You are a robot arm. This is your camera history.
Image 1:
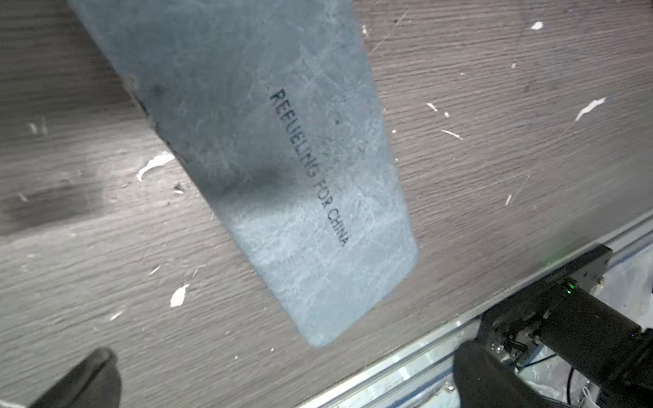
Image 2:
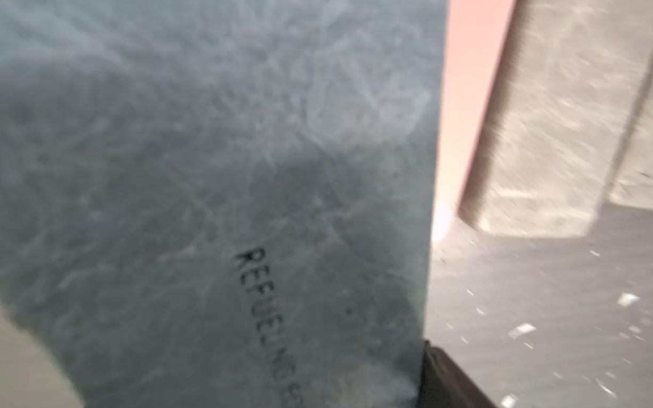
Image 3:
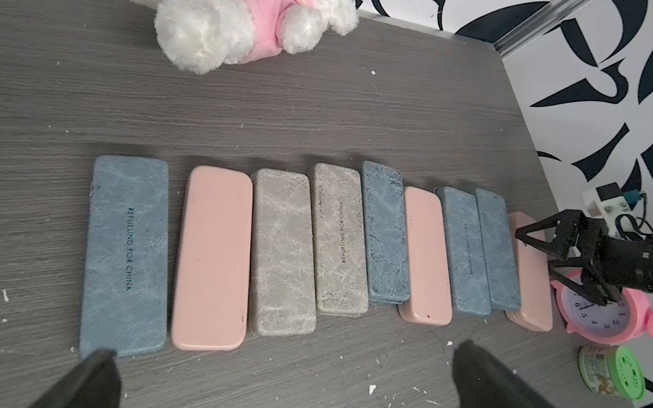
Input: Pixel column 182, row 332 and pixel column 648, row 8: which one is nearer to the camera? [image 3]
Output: Pixel column 182, row 332
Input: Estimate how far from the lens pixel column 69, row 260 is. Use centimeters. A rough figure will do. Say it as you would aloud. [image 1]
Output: Twelve centimetres
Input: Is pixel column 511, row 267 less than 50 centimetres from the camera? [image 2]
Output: Yes
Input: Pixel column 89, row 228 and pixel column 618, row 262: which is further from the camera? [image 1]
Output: Pixel column 618, row 262
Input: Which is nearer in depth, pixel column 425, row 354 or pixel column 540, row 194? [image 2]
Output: Pixel column 425, row 354
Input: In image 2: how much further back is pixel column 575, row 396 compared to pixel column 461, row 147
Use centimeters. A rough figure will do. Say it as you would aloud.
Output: Thirteen centimetres
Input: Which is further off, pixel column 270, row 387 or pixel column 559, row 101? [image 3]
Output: Pixel column 559, row 101
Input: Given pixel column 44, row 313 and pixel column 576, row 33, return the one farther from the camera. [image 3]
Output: Pixel column 576, row 33
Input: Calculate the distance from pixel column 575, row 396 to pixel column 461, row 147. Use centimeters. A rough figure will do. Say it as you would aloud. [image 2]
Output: Twenty-four centimetres
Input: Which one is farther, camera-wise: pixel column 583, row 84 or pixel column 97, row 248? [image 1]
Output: Pixel column 583, row 84
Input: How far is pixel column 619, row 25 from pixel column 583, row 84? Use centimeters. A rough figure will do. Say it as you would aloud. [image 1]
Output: Four centimetres
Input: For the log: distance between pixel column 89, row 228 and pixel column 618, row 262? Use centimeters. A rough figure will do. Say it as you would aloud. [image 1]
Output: Fifty-six centimetres
